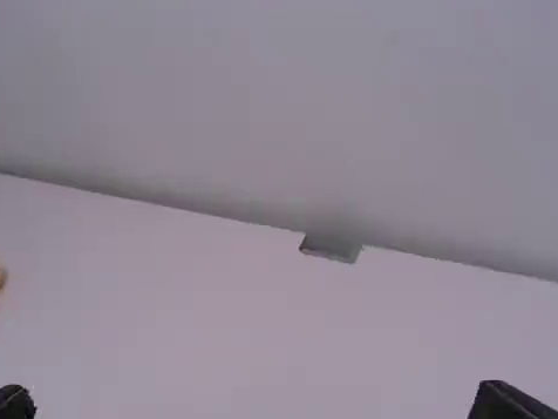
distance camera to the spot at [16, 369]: 17 inches.
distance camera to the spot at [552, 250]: 18 inches.
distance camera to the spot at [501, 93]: 15 inches.
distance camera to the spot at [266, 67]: 18 inches.
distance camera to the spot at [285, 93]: 18 inches.
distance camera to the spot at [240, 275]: 20 inches.
